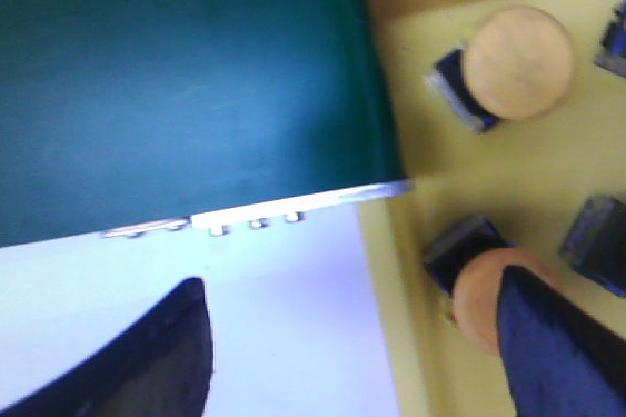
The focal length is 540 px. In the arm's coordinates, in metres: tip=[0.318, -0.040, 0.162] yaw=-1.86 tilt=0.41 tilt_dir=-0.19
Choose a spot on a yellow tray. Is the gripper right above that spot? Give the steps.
Yellow tray: pixel (620, 138)
Going straight down, the gripper lands at: (369, 250)
Error right in the picture ≈ 0.124 m
Error up in the picture ≈ 0.048 m
Picture right, in the arm's axes = (cos(yaw), sin(yaw)) = (cos(-1.86), sin(-1.86)) = (-0.285, -0.958)
Picture up, in the arm's axes = (-sin(yaw), cos(yaw)) = (0.958, -0.285)
Move = error right × picture right + error up × picture up = 0.124 × (-0.285, -0.958) + 0.048 × (0.958, -0.285) = (0.011, -0.132) m
Target = tip + move = (0.318, -0.040) + (0.011, -0.132) = (0.329, -0.172) m
Distance to move = √(0.011² + (-0.132)²) = 0.132 m
Lined up (within 0.02 m)? 0.132 ≥ 0.02, so no
